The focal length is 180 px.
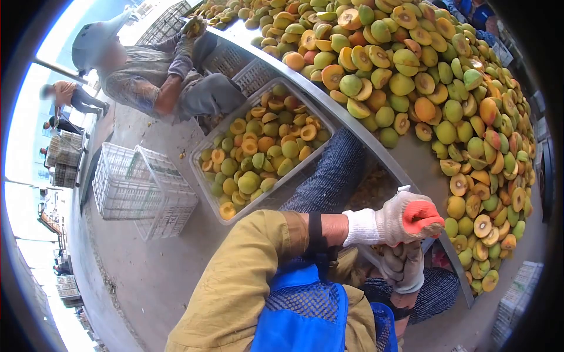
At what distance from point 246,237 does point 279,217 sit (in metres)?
0.064

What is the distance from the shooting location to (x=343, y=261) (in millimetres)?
394

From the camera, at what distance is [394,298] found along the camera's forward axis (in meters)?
0.266

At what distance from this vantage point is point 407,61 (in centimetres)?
24.2

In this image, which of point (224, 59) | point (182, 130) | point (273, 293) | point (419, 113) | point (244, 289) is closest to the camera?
point (244, 289)

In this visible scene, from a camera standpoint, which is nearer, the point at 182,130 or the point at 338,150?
the point at 338,150

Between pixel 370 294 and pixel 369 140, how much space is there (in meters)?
0.355

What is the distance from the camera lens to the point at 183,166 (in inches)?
41.23

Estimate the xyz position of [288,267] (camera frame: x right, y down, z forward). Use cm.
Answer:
(1.4, 15.3, 29.8)

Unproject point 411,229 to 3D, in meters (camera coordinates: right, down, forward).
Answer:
(0.194, 0.070, 0.208)

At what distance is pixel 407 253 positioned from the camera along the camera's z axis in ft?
0.765

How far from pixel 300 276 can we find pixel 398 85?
1.452 feet

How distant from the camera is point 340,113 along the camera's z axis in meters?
0.370

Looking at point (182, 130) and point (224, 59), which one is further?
point (182, 130)

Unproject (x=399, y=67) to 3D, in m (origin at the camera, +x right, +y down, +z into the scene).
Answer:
(0.260, -0.251, 0.269)

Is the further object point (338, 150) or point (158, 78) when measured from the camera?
point (158, 78)

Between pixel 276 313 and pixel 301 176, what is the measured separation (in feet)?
1.810

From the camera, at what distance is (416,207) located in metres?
0.205

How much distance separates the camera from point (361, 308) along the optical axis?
0.788ft

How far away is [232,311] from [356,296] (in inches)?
8.72

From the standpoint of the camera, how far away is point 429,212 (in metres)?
0.195

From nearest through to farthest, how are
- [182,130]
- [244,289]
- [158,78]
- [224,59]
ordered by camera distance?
1. [244,289]
2. [158,78]
3. [224,59]
4. [182,130]

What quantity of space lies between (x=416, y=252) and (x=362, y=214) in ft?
0.403
